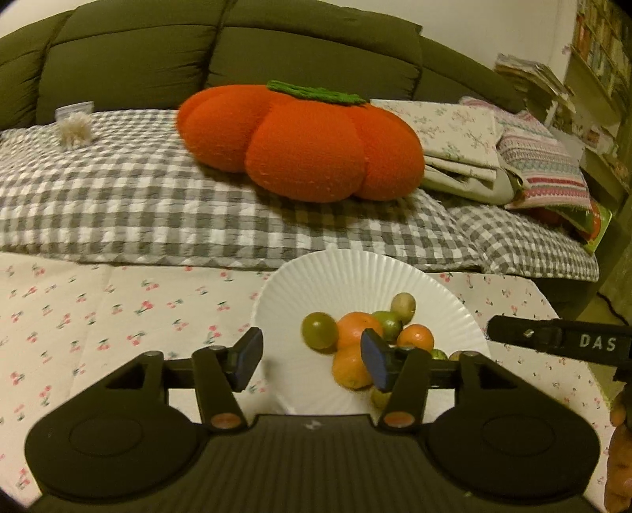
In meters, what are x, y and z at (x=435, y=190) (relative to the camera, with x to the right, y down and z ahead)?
(0.246, -0.150, 0.539)

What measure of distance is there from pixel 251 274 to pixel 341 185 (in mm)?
134

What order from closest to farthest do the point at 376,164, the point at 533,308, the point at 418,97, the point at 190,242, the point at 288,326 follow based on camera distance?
the point at 288,326 → the point at 190,242 → the point at 376,164 → the point at 533,308 → the point at 418,97

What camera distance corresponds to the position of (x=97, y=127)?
1.485ft

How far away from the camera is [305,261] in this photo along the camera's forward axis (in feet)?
0.915

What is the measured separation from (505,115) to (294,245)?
68.6 centimetres

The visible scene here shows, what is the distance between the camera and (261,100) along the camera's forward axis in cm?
30.5

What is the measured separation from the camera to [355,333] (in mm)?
227

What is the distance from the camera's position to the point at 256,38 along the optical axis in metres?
0.607

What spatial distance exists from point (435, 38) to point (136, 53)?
40.95 inches

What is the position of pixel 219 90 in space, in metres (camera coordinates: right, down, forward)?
(-0.123, -0.231, 0.327)

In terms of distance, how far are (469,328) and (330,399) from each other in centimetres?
15.8

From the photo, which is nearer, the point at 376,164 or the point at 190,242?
the point at 190,242

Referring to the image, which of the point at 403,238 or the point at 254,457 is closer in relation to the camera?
the point at 254,457

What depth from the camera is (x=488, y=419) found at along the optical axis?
5.3cm

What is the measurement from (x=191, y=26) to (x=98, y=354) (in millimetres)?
812

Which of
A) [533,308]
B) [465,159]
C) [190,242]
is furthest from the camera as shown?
[465,159]

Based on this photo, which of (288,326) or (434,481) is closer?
(434,481)

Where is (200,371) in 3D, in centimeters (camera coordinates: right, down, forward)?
(-3.5, 3.3, 8.3)

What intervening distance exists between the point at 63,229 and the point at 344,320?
0.313 m

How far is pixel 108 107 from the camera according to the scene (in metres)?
0.558

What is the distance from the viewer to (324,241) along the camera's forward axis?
12.81 inches

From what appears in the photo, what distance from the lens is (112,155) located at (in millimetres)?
316
